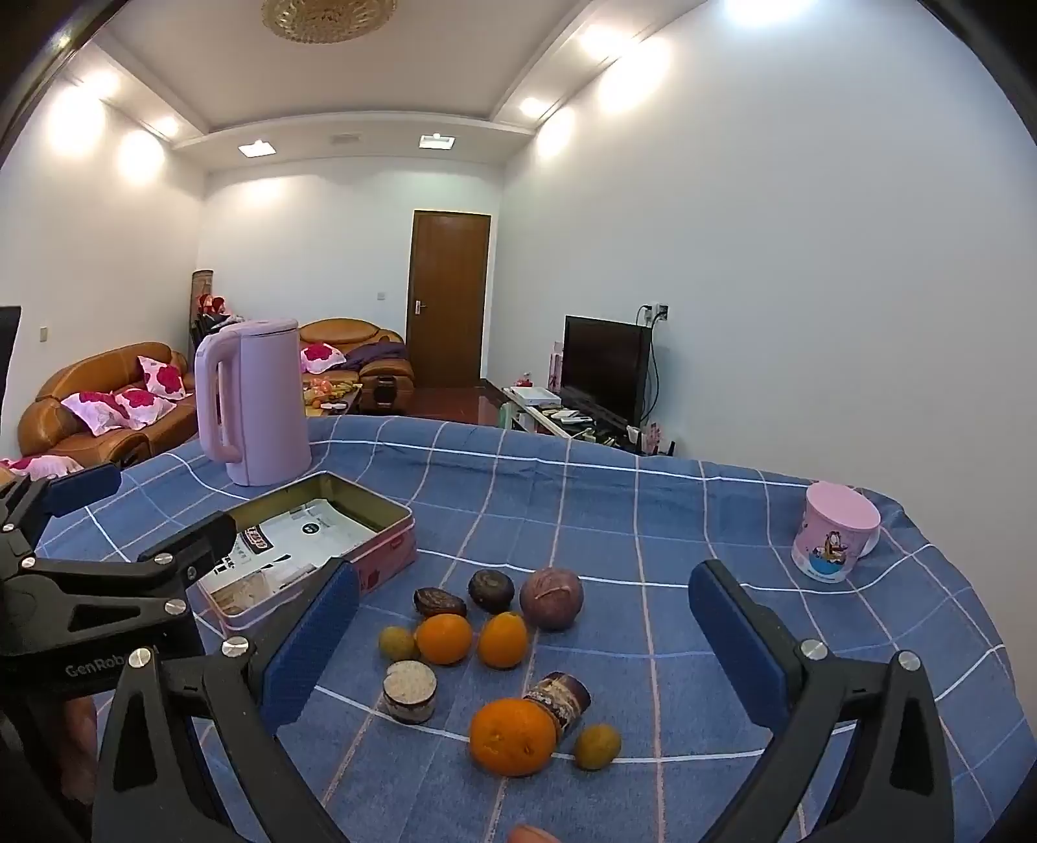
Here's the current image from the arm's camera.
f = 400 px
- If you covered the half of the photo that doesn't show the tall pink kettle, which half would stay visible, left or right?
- left
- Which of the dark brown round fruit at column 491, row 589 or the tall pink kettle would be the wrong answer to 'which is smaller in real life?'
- the tall pink kettle
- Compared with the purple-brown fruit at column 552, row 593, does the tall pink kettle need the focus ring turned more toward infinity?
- yes
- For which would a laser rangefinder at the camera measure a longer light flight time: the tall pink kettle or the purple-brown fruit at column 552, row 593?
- the tall pink kettle
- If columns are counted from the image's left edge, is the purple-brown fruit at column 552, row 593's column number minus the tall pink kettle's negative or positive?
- positive
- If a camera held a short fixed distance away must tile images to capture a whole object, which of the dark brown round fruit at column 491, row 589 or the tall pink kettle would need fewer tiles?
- the dark brown round fruit
